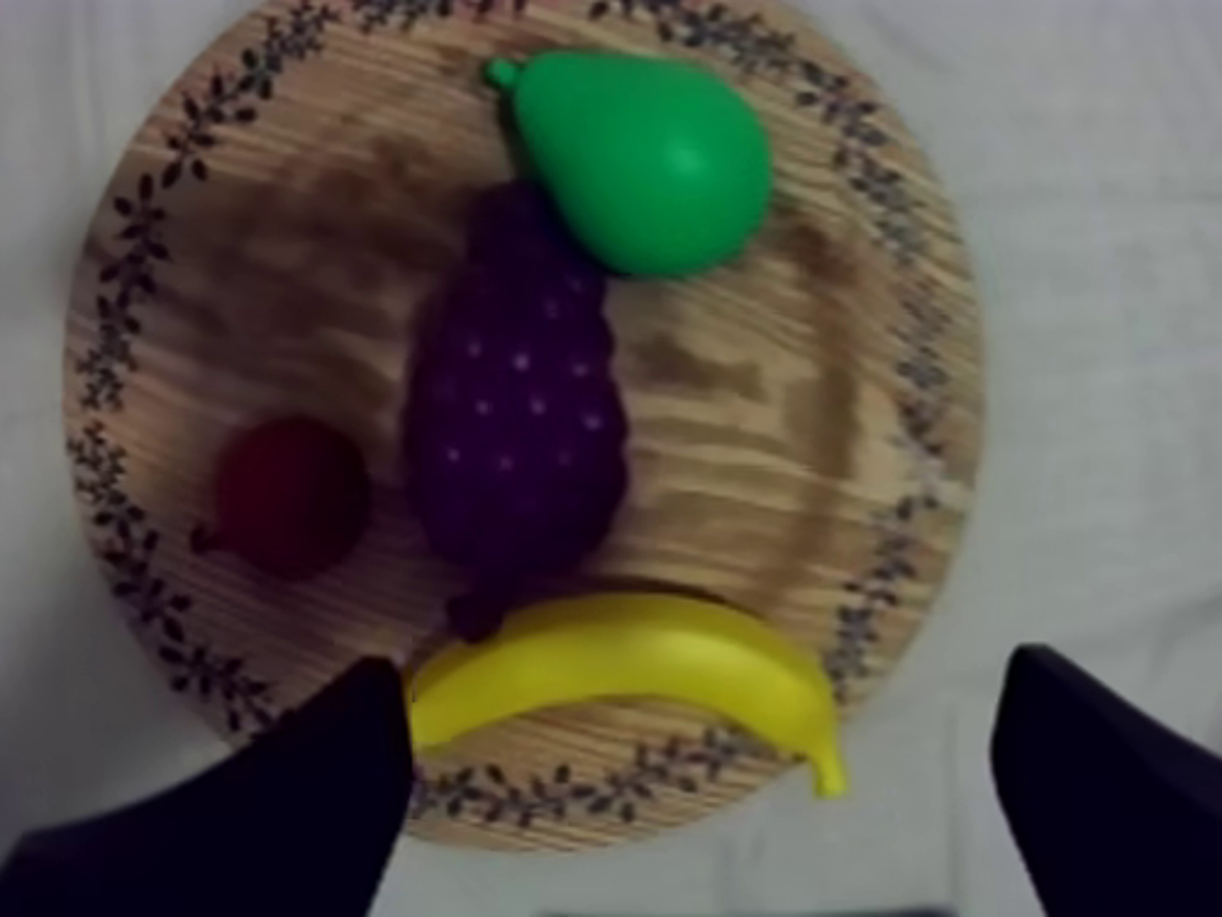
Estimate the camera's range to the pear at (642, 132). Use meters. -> around 0.252m
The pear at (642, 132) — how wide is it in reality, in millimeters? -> around 62mm
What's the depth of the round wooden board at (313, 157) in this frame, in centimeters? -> around 28.7cm
